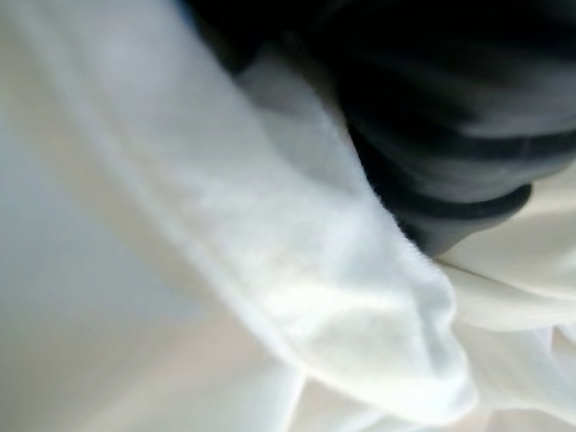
> depth of the point at (260,361)
About 7.7 centimeters.
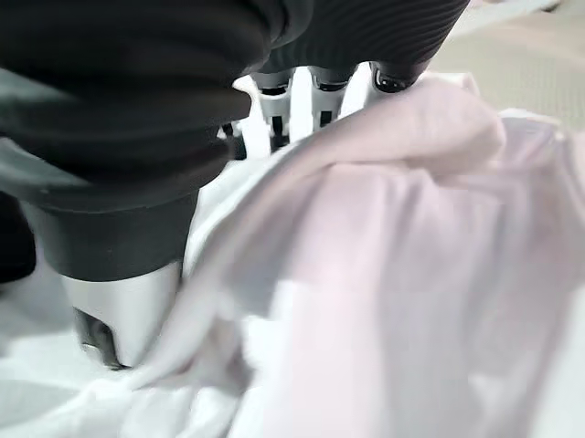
> depth of the point at (518,121)
About 10.8 centimeters.
